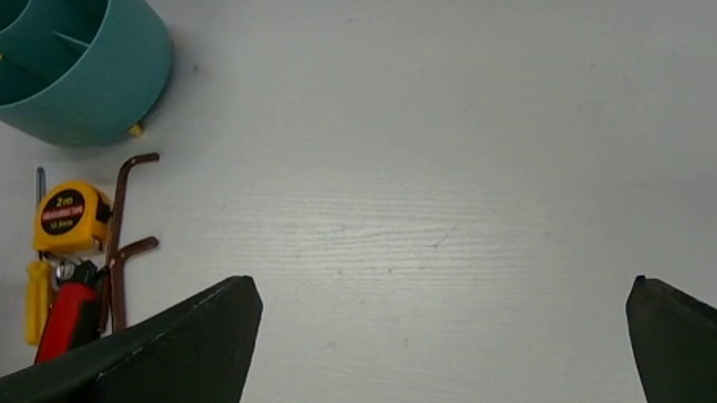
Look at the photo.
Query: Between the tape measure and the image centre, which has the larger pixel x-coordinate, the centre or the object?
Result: The centre
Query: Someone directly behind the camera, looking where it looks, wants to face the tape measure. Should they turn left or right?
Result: Left
